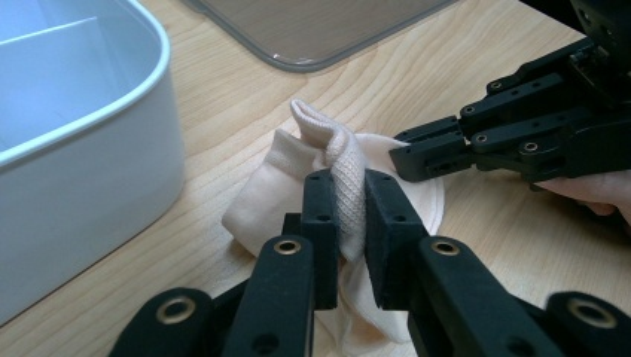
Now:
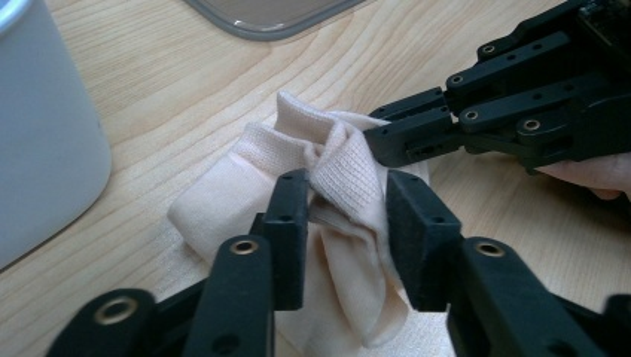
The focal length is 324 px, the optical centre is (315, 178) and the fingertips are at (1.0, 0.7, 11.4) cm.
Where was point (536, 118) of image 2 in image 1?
[534, 141]
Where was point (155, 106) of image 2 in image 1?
[214, 128]
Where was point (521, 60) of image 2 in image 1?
[523, 95]
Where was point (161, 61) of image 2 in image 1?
[217, 90]
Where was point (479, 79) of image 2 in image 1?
[488, 110]
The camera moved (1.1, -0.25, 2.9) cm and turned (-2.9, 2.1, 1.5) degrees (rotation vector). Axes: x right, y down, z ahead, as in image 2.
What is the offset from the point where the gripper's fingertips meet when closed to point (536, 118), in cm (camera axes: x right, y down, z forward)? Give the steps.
Same point in image 1: (534, 141)
Lens distortion: small
Corrected for the turn = (534, 141) rotated by (2.9, -2.1, -1.5) degrees = (517, 120)
Parallax in x = 517 − 536 = -19 px
Pixels from centre = 517 − 315 = 202 px
Depth = (focal length × move right − pixels from centre × move ahead) / parallax = (324 × 1.1 − 202 × 2.9) / (-19) = (356.4 − 585.8) / (-19) = -229.4 / (-19) = 12.1 cm
Right of the camera = (x − centre x) × depth / focal length = (536 − 315) × 12.1 / 324 = 8.3 cm
Down from the camera = (y − centre y) × depth / focal length = (118 − 178) × 12.1 / 324 = -2.2 cm
From the fingertips = (right, down, depth) − fingertips = (8.3, -2.2, 12.1) − (1.0, 0.7, 11.4) = (7.3, -2.9, 0.7) cm
Between the fingers? no
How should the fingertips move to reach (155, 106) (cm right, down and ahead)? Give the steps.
Same point in image 1: (214, 128)
Lens distortion: small
Corrected for the turn = (214, 128) rotated by (2.9, -2.1, -1.5) degrees = (198, 113)
Parallax in x = 198 − 155 = 43 px
Pixels from centre = 198 − 315 = -117 px
Depth = (focal length × move right − pixels from centre × move ahead) / parallax = (324 × 1.1 − (-117) × 2.9) / 43 = (356.4 − (-339.3)) / 43 = 695.7 / 43 = 16.2 cm
Right of the camera = (x − centre x) × depth / focal length = (155 − 315) × 16.2 / 324 = -8.0 cm
Down from the camera = (y − centre y) × depth / focal length = (106 − 178) × 16.2 / 324 = -3.6 cm
From the fingertips = (right, down, depth) − fingertips = (-8.0, -3.6, 16.2) − (1.0, 0.7, 11.4) = (-9.0, -4.3, 4.8) cm
Between the fingers? no
